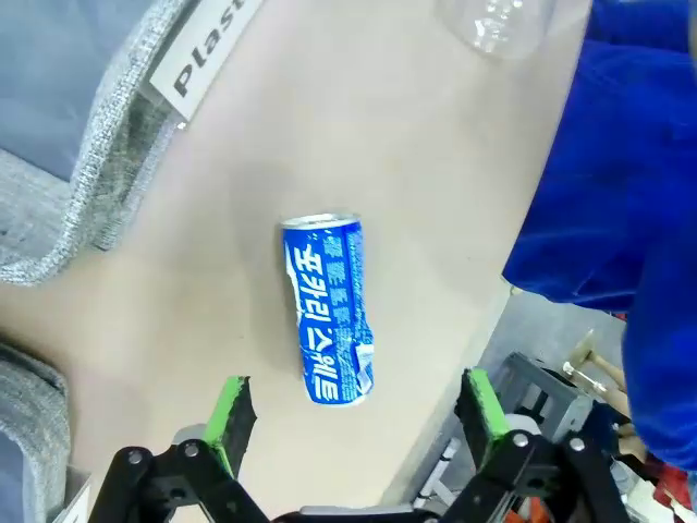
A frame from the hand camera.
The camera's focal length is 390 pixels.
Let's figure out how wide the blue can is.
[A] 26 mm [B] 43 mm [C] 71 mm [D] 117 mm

[B]

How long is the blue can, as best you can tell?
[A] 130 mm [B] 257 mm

[A]

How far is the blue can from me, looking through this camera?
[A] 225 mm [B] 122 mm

[A]

